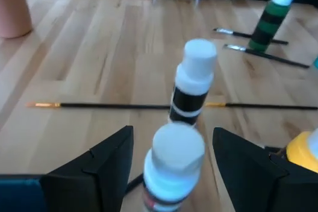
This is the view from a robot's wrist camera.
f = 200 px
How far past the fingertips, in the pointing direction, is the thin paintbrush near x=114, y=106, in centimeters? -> roughly 12.4 centimeters
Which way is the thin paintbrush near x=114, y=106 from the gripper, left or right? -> left
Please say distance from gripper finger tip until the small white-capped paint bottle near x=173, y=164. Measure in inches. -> roughly 0.8 inches
